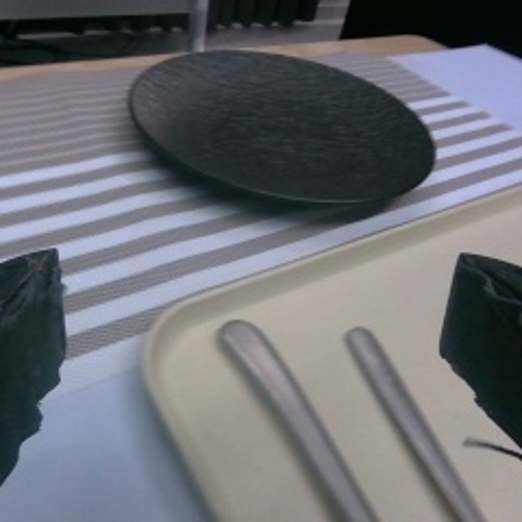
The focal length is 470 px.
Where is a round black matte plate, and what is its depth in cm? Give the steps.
Pixel: (266, 122)
Endpoints: (132, 97), (434, 157)
Span in the image = sqrt((434 - 132)^2 + (157 - 97)^2) = 308 px
Actual span: about 20.1 cm
Distance = focal length * actual span / span in the image = 470 * 20.1 / 308 = 30.7 cm
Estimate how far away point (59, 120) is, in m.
0.324
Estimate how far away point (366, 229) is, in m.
0.278
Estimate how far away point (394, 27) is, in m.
1.269
